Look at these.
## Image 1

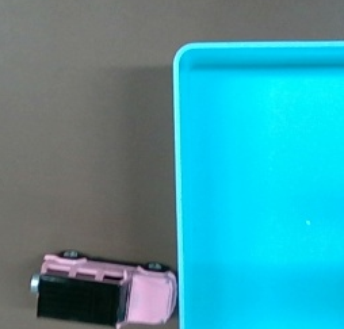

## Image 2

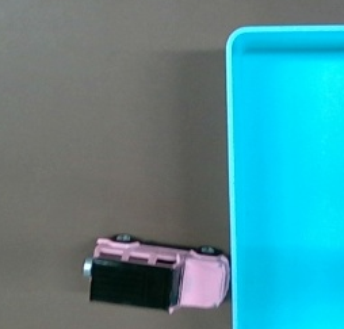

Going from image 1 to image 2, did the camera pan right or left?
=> Left
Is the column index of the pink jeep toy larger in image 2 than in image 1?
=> Yes
